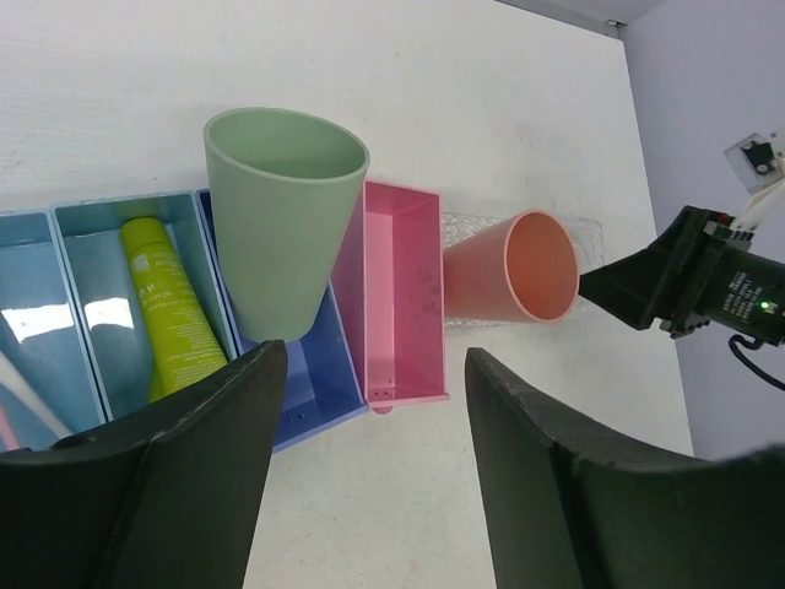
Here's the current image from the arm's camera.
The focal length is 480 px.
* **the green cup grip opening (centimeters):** 7.1
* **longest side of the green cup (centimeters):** 14.0
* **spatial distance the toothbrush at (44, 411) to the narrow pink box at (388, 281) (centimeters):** 26.7
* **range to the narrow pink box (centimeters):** 43.5
